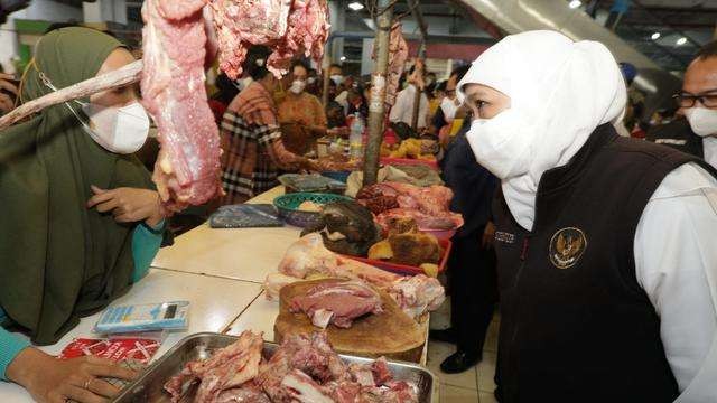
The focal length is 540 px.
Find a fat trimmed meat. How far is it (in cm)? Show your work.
Pixel: (337, 303)
Edge pixels: (289, 308), (380, 299)
Size in the image = sqrt((380 - 289)^2 + (308 - 299)^2) = 91 px
Physical size ≈ 17.4 cm
Distance = focal length * physical size / size in the image = 540 * 17.4 / 91 = 103.3 cm
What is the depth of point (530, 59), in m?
1.029
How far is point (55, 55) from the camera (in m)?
0.979
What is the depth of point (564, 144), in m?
0.988
